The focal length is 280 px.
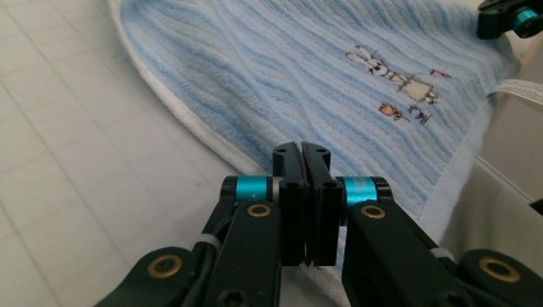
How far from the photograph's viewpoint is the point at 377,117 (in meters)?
0.16

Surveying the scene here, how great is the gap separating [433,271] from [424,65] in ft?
0.61

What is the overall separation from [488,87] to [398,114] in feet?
0.31

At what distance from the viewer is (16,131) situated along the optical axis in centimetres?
11.0

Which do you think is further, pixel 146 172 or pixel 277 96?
pixel 277 96

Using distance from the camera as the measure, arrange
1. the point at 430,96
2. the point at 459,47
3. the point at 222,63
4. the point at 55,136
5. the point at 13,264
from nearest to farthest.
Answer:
the point at 13,264
the point at 55,136
the point at 222,63
the point at 430,96
the point at 459,47

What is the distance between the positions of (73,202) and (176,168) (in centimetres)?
3.8

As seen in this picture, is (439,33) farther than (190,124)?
Yes

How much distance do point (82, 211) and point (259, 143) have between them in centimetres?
7.2

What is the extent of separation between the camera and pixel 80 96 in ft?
0.41

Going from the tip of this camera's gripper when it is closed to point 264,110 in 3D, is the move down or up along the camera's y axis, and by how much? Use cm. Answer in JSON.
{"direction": "up", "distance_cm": 2.8}

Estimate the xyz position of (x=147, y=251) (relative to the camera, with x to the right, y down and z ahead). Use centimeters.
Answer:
(-4.4, 3.5, 9.8)

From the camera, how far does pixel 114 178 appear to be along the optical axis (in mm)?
109

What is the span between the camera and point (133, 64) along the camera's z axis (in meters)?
0.14

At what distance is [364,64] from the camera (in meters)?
0.19

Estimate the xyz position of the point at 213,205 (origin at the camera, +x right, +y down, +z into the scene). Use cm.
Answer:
(-2.4, 2.1, 11.3)

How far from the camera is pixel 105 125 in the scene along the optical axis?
12.1cm

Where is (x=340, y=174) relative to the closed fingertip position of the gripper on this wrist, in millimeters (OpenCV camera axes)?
(21, 2, 9)

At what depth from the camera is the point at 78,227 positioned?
0.10 meters

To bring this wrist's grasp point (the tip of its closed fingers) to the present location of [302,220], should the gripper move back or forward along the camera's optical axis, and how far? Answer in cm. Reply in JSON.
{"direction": "back", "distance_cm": 3.5}

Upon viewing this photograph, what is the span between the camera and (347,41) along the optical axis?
195 millimetres

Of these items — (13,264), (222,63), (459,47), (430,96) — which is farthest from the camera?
(459,47)

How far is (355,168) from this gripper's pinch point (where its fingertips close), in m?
0.03

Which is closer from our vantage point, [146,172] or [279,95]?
[146,172]

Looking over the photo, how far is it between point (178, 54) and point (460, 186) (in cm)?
16.7

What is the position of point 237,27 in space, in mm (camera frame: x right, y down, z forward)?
(-21, -79, 174)

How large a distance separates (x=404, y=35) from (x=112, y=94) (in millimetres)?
204
